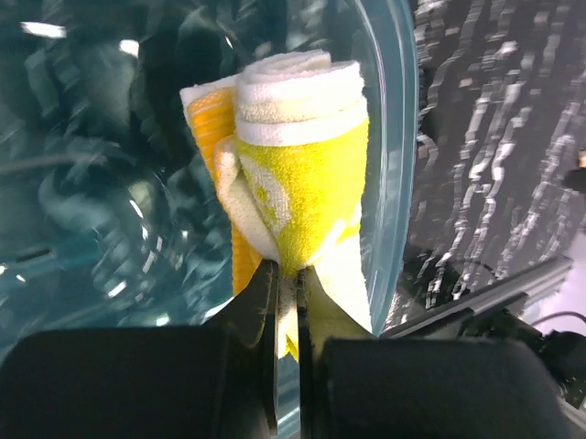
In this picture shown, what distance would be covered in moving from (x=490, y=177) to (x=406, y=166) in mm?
146

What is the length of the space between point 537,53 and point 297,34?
0.895ft

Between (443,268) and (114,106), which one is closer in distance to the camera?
(114,106)

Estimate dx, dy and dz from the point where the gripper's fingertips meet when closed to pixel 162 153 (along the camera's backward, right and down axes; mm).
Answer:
(-29, -64, -54)

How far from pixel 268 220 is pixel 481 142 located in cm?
30.0

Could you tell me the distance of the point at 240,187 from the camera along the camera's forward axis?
0.123m

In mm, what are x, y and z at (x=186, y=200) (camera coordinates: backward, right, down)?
(-197, -59, -12)

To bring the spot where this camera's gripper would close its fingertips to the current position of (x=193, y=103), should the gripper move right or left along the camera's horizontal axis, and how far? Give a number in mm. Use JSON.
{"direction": "left", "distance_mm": 33}

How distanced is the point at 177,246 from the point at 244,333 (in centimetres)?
14.3

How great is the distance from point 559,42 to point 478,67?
0.131m

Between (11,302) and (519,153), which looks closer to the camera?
(11,302)

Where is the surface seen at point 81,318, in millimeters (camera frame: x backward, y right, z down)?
(-190, -115, 52)

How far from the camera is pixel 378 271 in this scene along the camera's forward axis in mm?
333

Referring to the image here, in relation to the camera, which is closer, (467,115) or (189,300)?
(189,300)

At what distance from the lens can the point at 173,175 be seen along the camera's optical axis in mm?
186

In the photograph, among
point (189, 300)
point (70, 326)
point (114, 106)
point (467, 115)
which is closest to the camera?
point (114, 106)

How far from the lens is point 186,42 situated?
0.537 feet

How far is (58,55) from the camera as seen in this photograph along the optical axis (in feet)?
0.459

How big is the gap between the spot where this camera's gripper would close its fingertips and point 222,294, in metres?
0.104

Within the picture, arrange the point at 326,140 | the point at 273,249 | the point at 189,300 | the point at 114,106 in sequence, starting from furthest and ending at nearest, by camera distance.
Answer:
1. the point at 189,300
2. the point at 114,106
3. the point at 273,249
4. the point at 326,140

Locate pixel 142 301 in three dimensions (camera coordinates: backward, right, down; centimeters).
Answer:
(-20.7, -8.9, 4.6)

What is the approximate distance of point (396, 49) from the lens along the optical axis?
0.235 metres

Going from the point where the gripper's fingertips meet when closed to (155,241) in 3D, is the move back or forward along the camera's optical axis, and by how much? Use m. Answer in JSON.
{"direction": "forward", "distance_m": 0.047}

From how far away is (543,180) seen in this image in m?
0.466

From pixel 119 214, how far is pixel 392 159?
0.198m

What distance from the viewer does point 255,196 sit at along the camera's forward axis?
0.119 meters

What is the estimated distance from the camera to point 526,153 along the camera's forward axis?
404 millimetres
